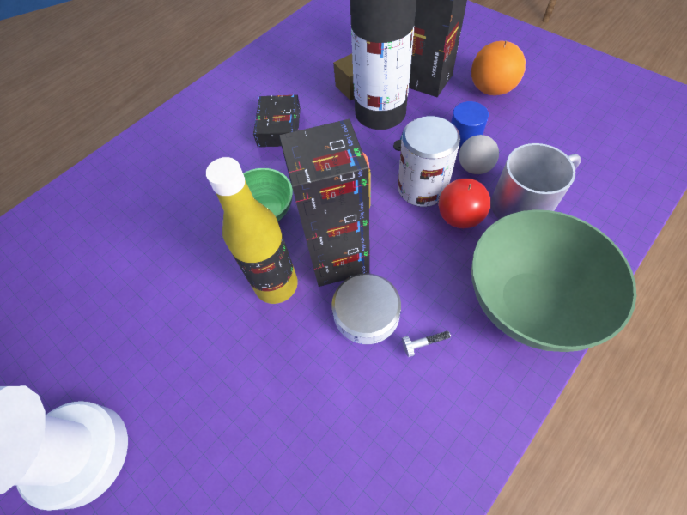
### Of the box located at x=331, y=197 and the cylinder located at x=470, y=119, which one is farther from the camera?
[A] the box
[B] the cylinder
B

### Which one's nearer, the spot at pixel x=531, y=290 or the spot at pixel x=477, y=121?
[A] the spot at pixel x=531, y=290
[B] the spot at pixel x=477, y=121
A

### Can you tell if the can located at x=366, y=308 is more than 23 cm away from the camera?
[A] Yes
[B] No
A

### What's the as-the-crow-flies distance from the bowl located at x=552, y=281 to the cylinder located at x=470, y=119?
[A] 73.5 cm
[B] 26.6 cm
[C] 44.2 cm
B

